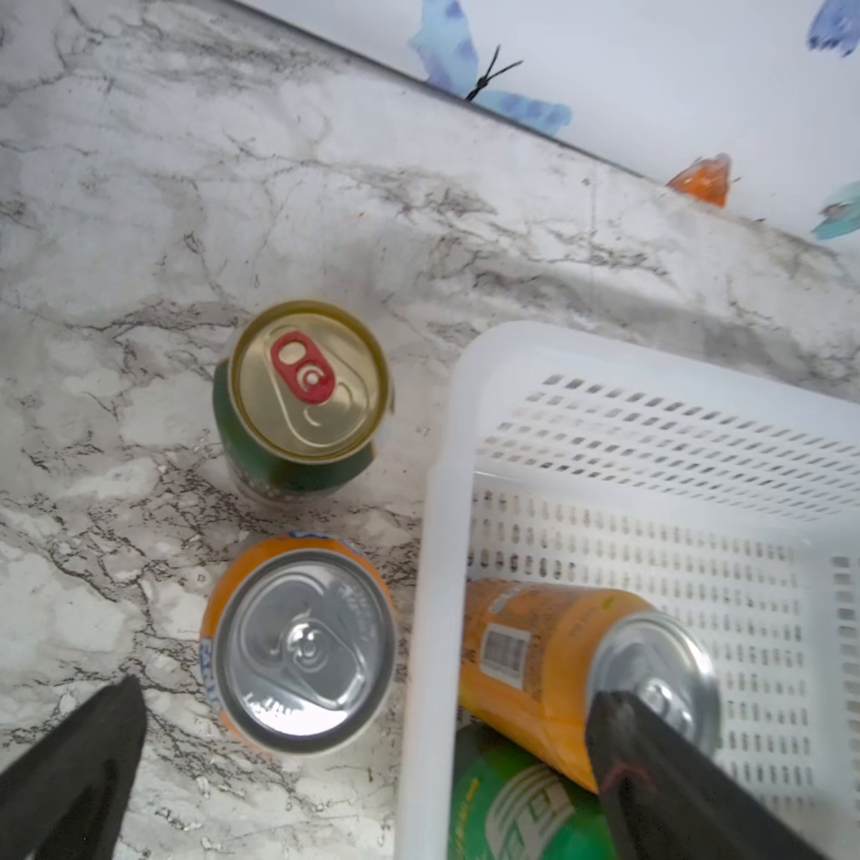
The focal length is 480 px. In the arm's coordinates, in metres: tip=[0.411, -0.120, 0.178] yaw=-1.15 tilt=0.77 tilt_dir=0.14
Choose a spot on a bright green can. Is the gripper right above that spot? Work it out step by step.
Bright green can: pixel (522, 813)
Spot straight below the gripper: (321, 668)
Gap right in the image ~ 0.080 m
Gap up in the image ~ -0.054 m
Image right, in the arm's axes = (cos(yaw), sin(yaw)) = (cos(-1.15), sin(-1.15)) = (0.408, -0.913)
Image up, in the arm's axes = (-sin(yaw), cos(yaw)) = (0.913, 0.408)
Move = gap right * image right + gap up * image up = 0.080 * (0.408, -0.913) + (-0.054) * (0.913, 0.408) = (-0.017, -0.095) m
Goal = tip + move = (0.411, -0.120) + (-0.017, -0.095) = (0.394, -0.215) m
Length of the move = sqrt((-0.017)**2 + (-0.095)**2) = 0.097 m
Lined up (within 0.02 m)? 0.097 >= 0.02, so no
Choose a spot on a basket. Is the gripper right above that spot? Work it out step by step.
Basket: pixel (823, 529)
Spot straight below the gripper: (321, 668)
Gap right in the image ~ 0.348 m
Gap up in the image ~ 0.049 m
Image right, in the arm's axes = (cos(yaw), sin(yaw)) = (cos(-1.15), sin(-1.15)) = (0.408, -0.913)
Image up, in the arm's axes = (-sin(yaw), cos(yaw)) = (0.913, 0.408)
Move = gap right * image right + gap up * image up = 0.348 * (0.408, -0.913) + 0.049 * (0.913, 0.408) = (0.187, -0.298) m
Goal = tip + move = (0.411, -0.120) + (0.187, -0.298) = (0.598, -0.418) m
Length of the move = sqrt(0.187**2 + (-0.298)**2) = 0.352 m
Lined up (within 0.02 m)? 0.352 >= 0.02, so no
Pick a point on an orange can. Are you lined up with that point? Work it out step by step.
Orange can: pixel (555, 643)
Spot straight below the gripper: (321, 668)
Gap right in the image ~ 0.083 m
Gap up in the image ~ 0.002 m
Image right, in the arm's axes = (cos(yaw), sin(yaw)) = (cos(-1.15), sin(-1.15)) = (0.408, -0.913)
Image up, in the arm's axes = (-sin(yaw), cos(yaw)) = (0.913, 0.408)
Move = gap right * image right + gap up * image up = 0.083 * (0.408, -0.913) + 0.002 * (0.913, 0.408) = (0.036, -0.075) m
Goal = tip + move = (0.411, -0.120) + (0.036, -0.075) = (0.447, -0.195) m
Length of the move = sqrt(0.036**2 + (-0.075)**2) = 0.083 m
Lined up (within 0.02 m)? 0.083 >= 0.02, so no
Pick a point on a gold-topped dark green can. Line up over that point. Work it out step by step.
Gold-topped dark green can: pixel (302, 378)
Spot straight below the gripper: (321, 668)
Gap right in the image ~ -0.008 m
Gap up in the image ~ 0.082 m
Image right, in the arm's axes = (cos(yaw), sin(yaw)) = (cos(-1.15), sin(-1.15)) = (0.408, -0.913)
Image up, in the arm's axes = (-sin(yaw), cos(yaw)) = (0.913, 0.408)
Move = gap right * image right + gap up * image up = -0.008 * (0.408, -0.913) + 0.082 * (0.913, 0.408) = (0.072, 0.041) m
Goal = tip + move = (0.411, -0.120) + (0.072, 0.041) = (0.483, -0.079) m
Length of the move = sqrt(0.072**2 + 0.041**2) = 0.083 m
Lined up before moving (within 0.02 m)? 0.083 >= 0.02, so no
